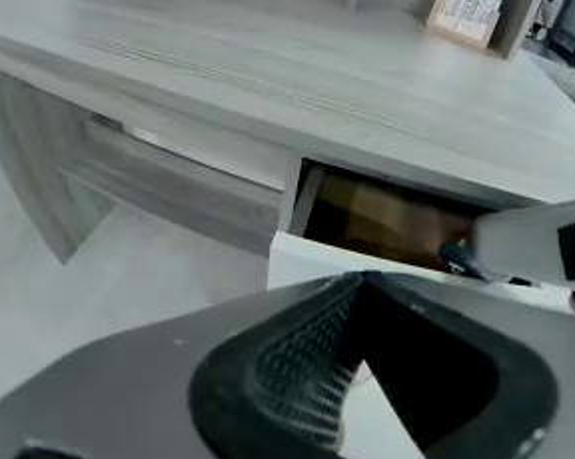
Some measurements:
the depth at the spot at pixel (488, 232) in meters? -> The depth of the spot at pixel (488, 232) is 0.120 meters.
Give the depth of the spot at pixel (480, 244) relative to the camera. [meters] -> From where the picture was taken, the spot at pixel (480, 244) is about 0.127 meters away.
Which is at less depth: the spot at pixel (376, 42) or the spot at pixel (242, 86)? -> For the spot at pixel (376, 42) versus the spot at pixel (242, 86), closer to the camera is the spot at pixel (242, 86).
